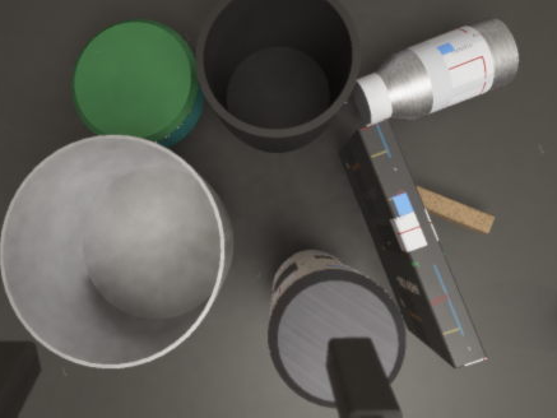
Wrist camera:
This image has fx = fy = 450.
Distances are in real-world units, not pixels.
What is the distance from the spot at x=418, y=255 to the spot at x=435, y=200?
roughly 8 centimeters

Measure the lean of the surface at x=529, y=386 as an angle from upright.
roughly 90 deg

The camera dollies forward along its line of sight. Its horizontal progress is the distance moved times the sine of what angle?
roughly 2 deg

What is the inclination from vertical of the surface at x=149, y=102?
roughly 90 deg

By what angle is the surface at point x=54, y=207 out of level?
roughly 87 deg

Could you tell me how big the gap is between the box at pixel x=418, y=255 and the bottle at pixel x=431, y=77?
roughly 1 centimeter

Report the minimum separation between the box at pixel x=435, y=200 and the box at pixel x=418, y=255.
roughly 1 centimeter

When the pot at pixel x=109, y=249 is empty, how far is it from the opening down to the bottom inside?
roughly 8 centimeters

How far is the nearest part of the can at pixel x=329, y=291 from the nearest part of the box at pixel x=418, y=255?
roughly 2 centimeters

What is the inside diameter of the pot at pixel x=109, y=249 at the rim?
roughly 11 centimeters

